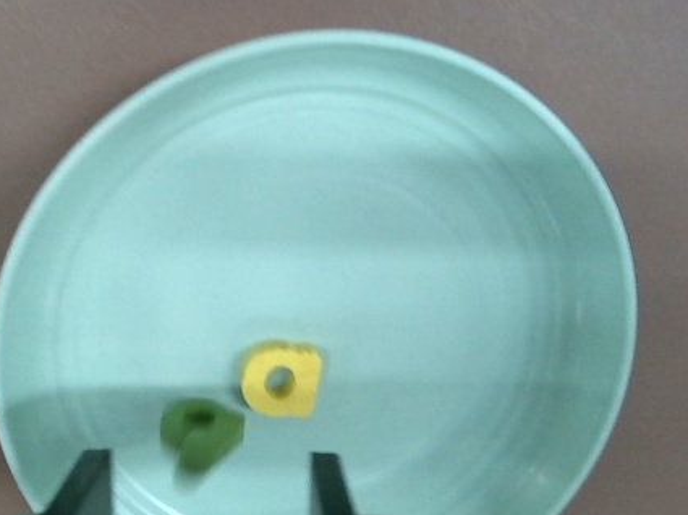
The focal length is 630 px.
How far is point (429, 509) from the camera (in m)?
0.228
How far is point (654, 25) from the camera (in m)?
0.199
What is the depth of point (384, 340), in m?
0.213
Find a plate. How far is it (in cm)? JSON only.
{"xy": [413, 191], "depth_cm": 19.9}
